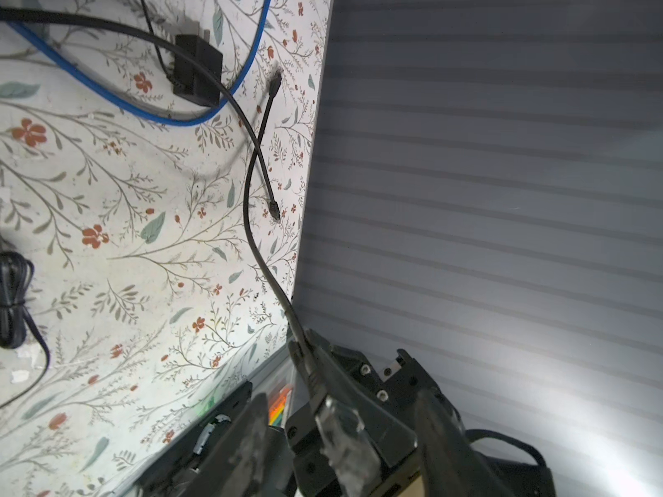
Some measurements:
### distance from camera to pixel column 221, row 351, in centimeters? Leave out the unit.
41.2

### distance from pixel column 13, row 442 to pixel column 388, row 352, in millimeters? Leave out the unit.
555

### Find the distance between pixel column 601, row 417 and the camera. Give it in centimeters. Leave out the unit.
49.5

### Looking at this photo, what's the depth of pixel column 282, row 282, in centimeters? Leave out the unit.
55.3

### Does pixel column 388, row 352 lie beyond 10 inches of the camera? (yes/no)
Yes.

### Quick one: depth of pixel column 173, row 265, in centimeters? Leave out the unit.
30.5

